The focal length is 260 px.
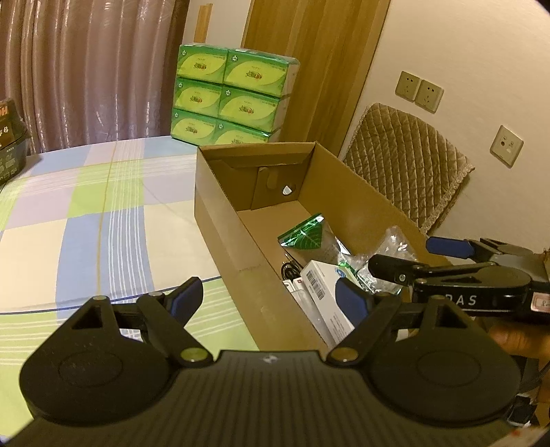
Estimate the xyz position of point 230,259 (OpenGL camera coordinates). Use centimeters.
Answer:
(-4.5, -4.5, -28.2)

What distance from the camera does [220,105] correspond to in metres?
0.523

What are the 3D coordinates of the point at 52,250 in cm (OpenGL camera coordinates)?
(-33.0, -4.8, -28.1)

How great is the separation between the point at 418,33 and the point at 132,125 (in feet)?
4.784

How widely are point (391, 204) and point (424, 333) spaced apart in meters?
0.291

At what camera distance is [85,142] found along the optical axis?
117.4 centimetres

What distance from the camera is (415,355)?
5.3 cm

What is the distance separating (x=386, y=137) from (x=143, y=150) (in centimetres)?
71.1

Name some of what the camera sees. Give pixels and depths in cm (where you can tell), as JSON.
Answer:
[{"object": "white medicine box", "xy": [327, 285], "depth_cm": 24.9}, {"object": "tablecloth", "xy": [86, 213], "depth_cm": 35.5}, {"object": "open cardboard box", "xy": [220, 206], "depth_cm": 27.7}, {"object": "green leaf-print bag", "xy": [306, 234], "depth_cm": 38.9}, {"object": "crumpled clear plastic bag", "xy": [395, 244]}, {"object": "quilted cover", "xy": [406, 162], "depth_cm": 69.3}]

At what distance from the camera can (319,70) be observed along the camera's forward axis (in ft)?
2.298

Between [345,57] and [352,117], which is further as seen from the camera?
[352,117]

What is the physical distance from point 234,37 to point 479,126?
0.731 metres

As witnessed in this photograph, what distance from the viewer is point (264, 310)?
0.225 metres

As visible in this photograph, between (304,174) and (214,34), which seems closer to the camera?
(304,174)

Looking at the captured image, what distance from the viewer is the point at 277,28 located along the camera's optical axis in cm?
54.9

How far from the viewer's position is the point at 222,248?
0.984ft

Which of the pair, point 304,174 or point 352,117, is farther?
point 352,117

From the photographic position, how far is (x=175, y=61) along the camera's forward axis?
3.703 feet
